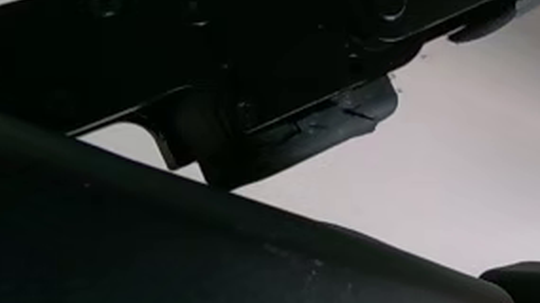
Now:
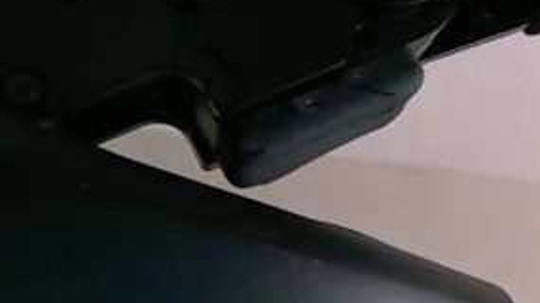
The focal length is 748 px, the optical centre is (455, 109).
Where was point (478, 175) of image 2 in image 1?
out of view
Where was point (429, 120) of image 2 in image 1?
out of view
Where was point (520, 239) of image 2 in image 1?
out of view
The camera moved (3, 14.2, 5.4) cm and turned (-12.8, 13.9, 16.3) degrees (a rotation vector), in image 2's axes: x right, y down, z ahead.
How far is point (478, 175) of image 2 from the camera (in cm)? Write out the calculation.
In image 1: out of view, so can't triangulate
Estimated depth ≈ 78.5 cm
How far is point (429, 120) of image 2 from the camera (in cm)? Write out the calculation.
In image 1: out of view, so can't triangulate
Estimated depth ≈ 67.3 cm
